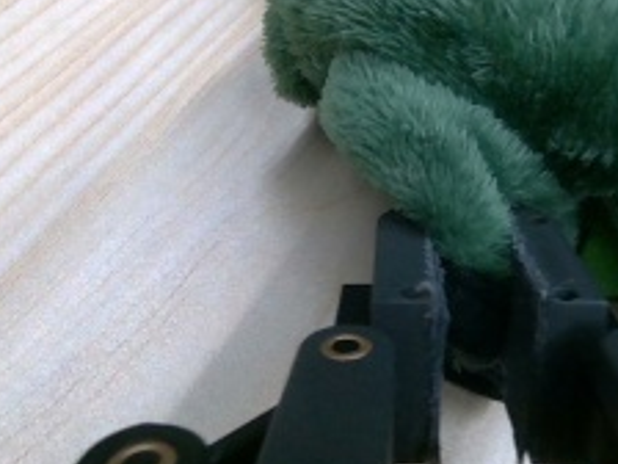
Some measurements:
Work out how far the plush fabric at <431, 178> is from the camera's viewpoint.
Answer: Approximately 8.6 cm
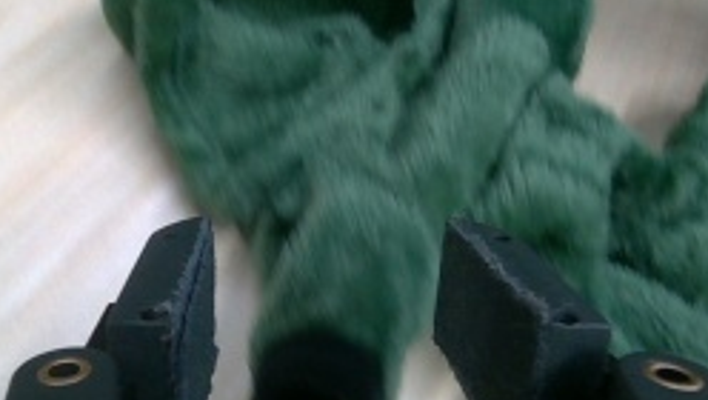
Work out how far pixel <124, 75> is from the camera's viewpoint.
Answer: Approximately 21.4 cm
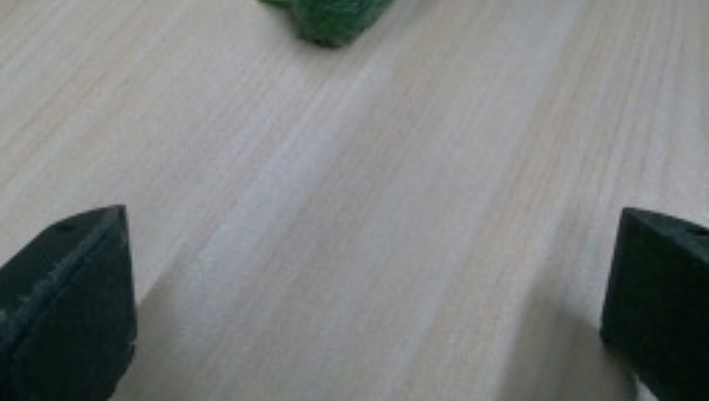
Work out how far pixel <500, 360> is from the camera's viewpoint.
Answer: Approximately 10.3 cm
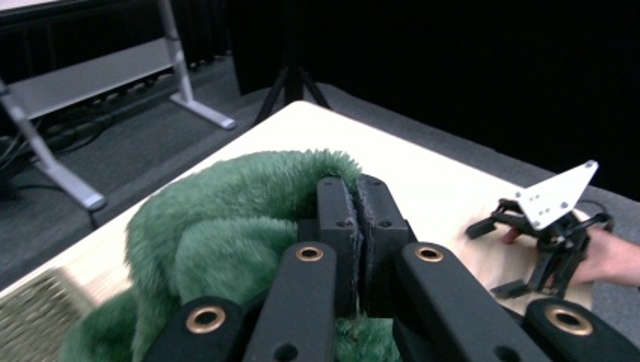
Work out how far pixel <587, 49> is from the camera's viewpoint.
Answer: Approximately 102.5 cm
